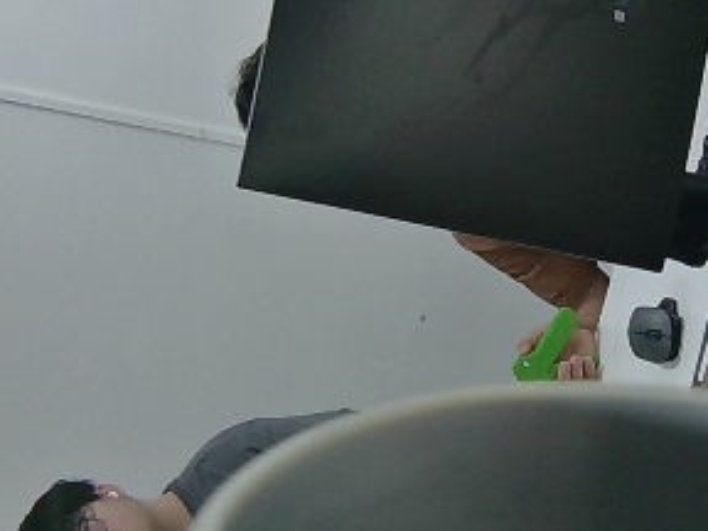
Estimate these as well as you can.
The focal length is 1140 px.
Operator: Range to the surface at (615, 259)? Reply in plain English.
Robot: Along the camera's viewing axis, the surface at (615, 259) is 82.3 centimetres out.
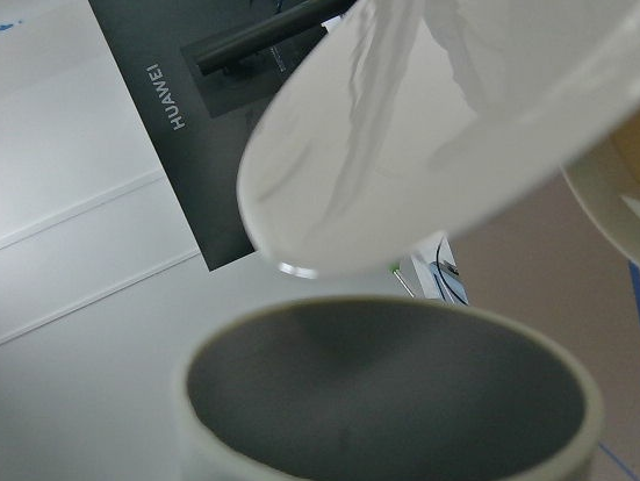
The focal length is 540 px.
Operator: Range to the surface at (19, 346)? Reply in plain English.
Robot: Along the camera's viewing axis, the surface at (19, 346) is 261.8 centimetres out.
